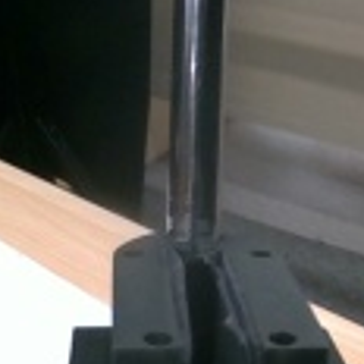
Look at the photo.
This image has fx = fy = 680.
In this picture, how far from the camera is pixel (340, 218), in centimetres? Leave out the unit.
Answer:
177.1
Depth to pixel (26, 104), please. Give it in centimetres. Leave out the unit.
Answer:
127.6
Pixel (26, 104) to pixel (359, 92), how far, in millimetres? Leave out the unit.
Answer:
680
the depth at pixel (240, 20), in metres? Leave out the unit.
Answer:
1.570
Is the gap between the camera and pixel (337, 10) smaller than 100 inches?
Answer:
Yes
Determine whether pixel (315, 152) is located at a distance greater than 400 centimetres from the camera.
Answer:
No
